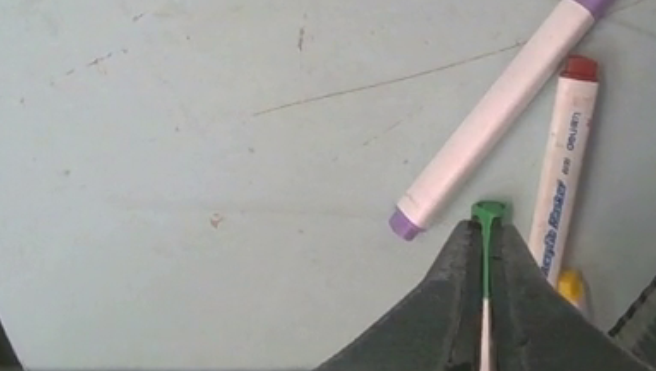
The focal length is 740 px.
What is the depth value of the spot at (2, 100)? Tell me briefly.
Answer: Its depth is about 9.3 inches.
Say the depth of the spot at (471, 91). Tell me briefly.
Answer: Maybe 9.1 inches.
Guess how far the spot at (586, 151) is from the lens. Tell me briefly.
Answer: It's roughly 9.3 inches from the lens.
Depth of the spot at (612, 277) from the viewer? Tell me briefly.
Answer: Roughly 9.8 inches.
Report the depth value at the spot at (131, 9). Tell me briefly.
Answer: Roughly 9.0 inches from the viewpoint.
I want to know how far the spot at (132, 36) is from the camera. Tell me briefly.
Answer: Looks like 9.1 inches.
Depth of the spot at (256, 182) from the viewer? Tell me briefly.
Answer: Around 9.5 inches.
